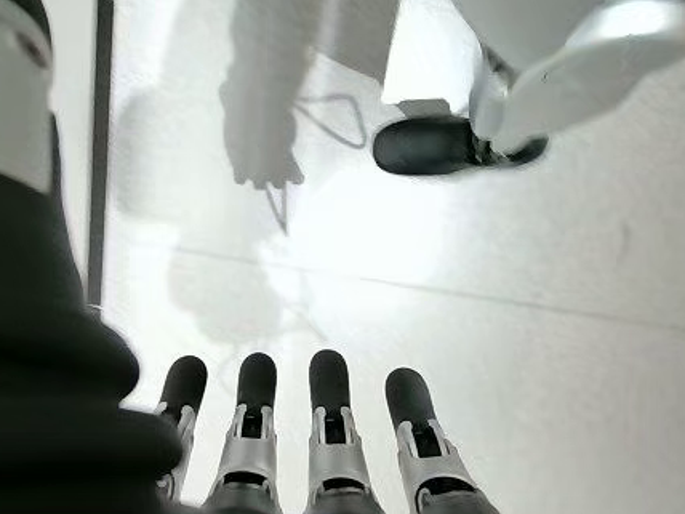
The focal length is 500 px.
[request] For this image, determine the depth of the spot at (623, 164). Use a full sentence.
[reply] Looking through the camera, the spot at (623, 164) is about 68.7 cm away.
[request] depth of the spot at (261, 210)
Use a full sentence.
[reply] From the viewpoint of this photo, the spot at (261, 210) is 63.6 cm away.
[request] Which is further into the scene, the spot at (287, 381) or the spot at (103, 186)? Use a full sentence.
[reply] Out of the spot at (287, 381) and the spot at (103, 186), the one further from the camera is the spot at (287, 381).
[request] How far back from the lens is the spot at (376, 402)? Use a full sentence.
[reply] The z-distance from the camera to the spot at (376, 402) is 70.7 cm.
[request] Tell me how far it is between the spot at (623, 164) and the spot at (376, 402). Use a full sentence.
[reply] The 3D distance between the spot at (623, 164) and the spot at (376, 402) comes to 43.0 cm.
[request] distance camera the spot at (535, 389)
Use a full sentence.
[reply] The spot at (535, 389) lies at roughly 73.0 cm from the camera.
[request] From this vantage point, how far off is the spot at (424, 199)? Use a full sentence.
[reply] The spot at (424, 199) sits 66.7 cm from the camera.
